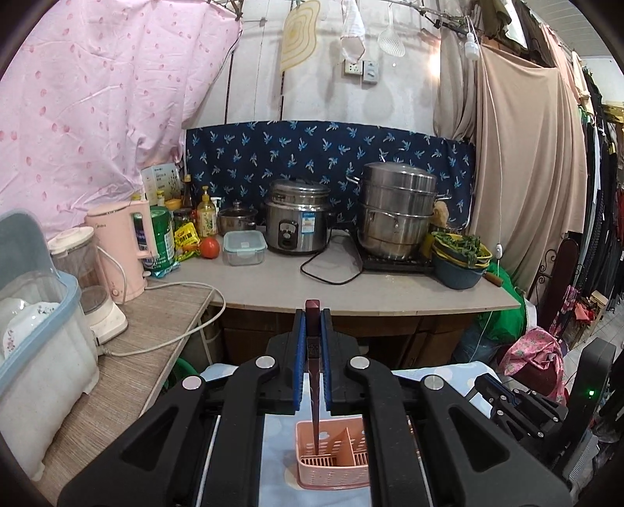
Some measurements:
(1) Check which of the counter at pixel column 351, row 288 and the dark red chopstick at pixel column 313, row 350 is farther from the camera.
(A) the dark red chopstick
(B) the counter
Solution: B
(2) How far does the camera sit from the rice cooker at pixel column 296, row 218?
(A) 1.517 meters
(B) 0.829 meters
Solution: B
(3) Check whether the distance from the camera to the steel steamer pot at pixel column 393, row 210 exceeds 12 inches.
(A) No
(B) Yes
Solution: B
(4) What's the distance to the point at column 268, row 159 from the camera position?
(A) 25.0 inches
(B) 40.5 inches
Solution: B
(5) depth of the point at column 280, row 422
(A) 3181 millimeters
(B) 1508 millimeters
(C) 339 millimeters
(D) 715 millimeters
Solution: C
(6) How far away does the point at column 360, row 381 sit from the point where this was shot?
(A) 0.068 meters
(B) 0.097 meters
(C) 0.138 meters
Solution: A
